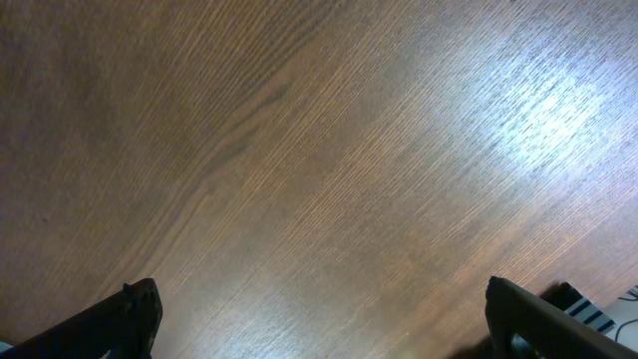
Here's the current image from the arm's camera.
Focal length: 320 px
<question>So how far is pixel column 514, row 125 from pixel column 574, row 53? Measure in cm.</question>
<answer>That's roughly 6.1 centimetres.</answer>
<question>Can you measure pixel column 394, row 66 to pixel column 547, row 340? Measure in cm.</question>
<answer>It comes to 19.8 centimetres.</answer>
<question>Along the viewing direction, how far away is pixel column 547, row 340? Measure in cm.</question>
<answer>About 6.6 centimetres from the camera.</answer>
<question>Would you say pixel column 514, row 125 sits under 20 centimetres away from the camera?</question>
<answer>no</answer>
